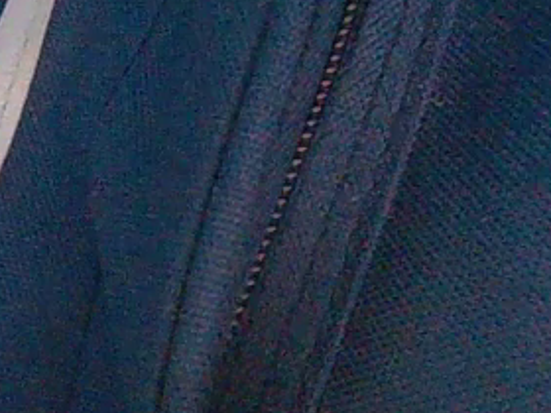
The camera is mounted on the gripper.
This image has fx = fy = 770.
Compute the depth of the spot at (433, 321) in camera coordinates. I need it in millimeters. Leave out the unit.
92
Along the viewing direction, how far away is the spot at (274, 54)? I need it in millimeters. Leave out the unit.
84
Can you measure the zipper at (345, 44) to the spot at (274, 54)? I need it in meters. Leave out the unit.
0.010
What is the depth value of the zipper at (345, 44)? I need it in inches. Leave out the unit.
3.5
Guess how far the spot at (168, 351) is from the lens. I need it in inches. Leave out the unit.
3.1
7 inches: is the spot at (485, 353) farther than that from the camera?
no
